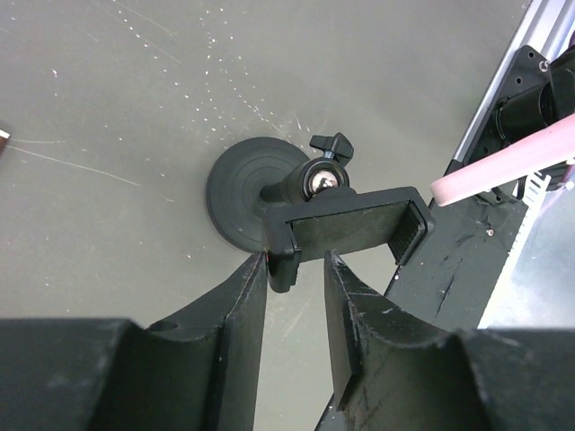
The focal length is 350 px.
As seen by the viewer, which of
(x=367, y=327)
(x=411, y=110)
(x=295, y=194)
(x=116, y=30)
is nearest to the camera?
(x=367, y=327)

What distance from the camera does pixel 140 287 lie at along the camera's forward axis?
12.23 inches

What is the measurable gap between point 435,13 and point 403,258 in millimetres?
366

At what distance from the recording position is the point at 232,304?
8.9 cm

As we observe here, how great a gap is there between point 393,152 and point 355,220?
257 millimetres

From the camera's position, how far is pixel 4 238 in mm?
287

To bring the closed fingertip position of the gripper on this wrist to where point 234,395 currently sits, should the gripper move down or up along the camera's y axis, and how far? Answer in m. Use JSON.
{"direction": "down", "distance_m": 0.017}

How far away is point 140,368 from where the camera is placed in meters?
0.04

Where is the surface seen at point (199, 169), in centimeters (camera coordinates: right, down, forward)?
(-8.7, -4.4, 32.8)

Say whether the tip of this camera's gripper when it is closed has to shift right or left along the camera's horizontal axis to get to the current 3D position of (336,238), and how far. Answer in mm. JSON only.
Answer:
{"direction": "right", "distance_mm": 18}

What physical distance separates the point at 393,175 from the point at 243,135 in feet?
0.54

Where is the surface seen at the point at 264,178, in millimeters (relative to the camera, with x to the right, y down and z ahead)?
(-26, -36, 332)

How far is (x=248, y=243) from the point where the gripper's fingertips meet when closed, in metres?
0.19

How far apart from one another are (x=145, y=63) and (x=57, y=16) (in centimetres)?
8.0

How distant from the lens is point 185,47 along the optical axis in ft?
1.09

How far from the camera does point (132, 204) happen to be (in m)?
0.31

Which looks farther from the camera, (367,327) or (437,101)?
(437,101)

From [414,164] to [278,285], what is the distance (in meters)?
0.29

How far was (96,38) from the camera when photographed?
0.31m

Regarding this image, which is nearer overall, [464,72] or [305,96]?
[305,96]

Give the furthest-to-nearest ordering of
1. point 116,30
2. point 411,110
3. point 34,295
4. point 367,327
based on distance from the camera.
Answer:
point 411,110
point 116,30
point 34,295
point 367,327

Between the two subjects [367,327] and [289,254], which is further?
[289,254]

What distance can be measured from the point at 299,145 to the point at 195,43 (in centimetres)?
13.9

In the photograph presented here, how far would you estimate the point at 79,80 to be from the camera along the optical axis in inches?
12.09

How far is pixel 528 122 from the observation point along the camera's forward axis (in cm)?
36.2

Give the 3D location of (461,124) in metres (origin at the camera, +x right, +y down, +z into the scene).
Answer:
(0.195, -0.106, 0.403)

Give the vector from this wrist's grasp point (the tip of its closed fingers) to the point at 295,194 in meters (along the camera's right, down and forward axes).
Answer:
(0.001, -0.030, 0.033)
